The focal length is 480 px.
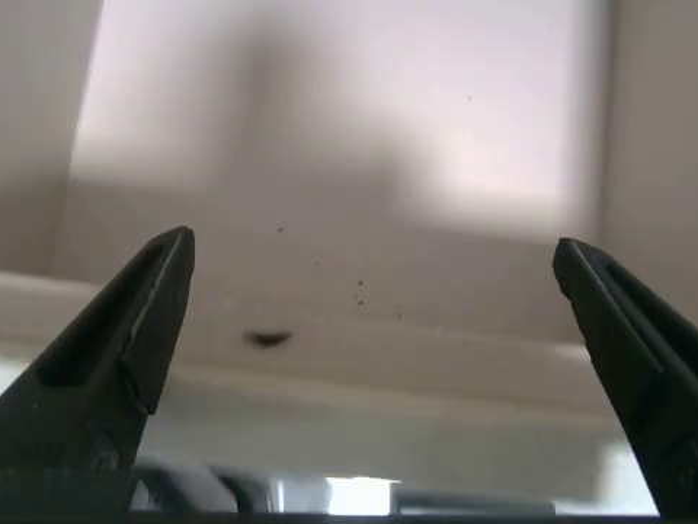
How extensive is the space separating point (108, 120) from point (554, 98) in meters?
0.27

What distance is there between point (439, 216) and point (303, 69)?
119 mm

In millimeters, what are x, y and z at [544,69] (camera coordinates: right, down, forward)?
(119, -118, 288)

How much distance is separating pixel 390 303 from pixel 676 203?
5.89 inches

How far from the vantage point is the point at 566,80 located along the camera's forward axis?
288mm

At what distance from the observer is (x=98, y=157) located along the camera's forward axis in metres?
0.27

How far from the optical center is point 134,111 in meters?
0.27

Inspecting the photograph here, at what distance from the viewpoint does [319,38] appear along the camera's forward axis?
0.28 m

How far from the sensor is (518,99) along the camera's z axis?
286mm

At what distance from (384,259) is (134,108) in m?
0.17

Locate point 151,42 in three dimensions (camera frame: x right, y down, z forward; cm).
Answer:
(-11.6, -12.9, 27.6)

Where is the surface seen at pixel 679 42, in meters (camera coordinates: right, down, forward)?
(0.164, -0.109, 0.234)

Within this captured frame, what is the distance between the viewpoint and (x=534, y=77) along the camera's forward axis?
11.33 inches

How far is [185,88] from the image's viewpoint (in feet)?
0.91

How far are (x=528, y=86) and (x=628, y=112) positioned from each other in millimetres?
58

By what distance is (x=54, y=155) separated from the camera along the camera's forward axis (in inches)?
10.03

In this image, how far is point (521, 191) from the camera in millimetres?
283

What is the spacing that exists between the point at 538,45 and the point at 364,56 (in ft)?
0.35
